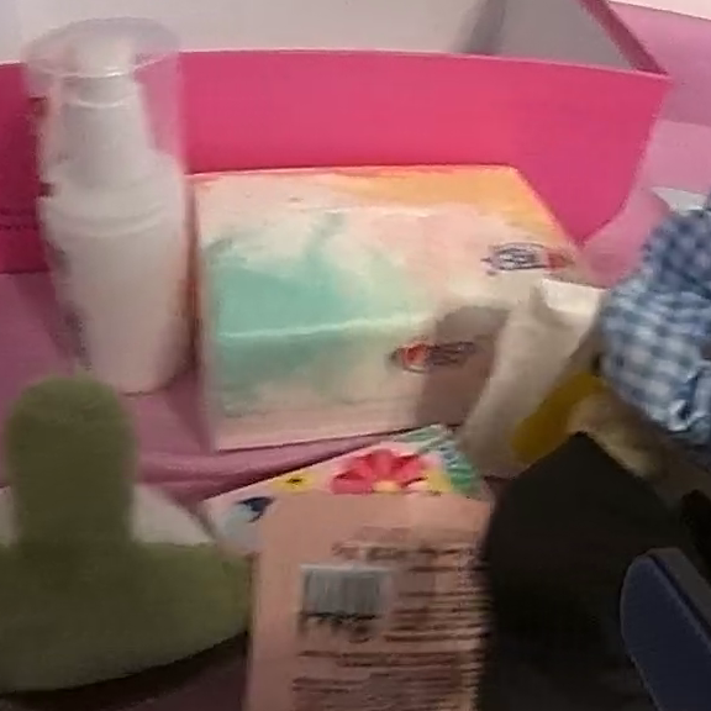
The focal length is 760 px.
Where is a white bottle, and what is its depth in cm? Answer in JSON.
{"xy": [116, 189], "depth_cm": 20.4}
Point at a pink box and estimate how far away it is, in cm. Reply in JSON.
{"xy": [520, 72], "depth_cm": 25.2}
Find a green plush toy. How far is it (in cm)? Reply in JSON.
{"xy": [88, 601], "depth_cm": 14.2}
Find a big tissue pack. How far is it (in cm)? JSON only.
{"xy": [356, 295], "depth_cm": 21.0}
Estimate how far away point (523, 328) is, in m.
0.185
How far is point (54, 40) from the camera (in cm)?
19.0
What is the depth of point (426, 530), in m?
0.168
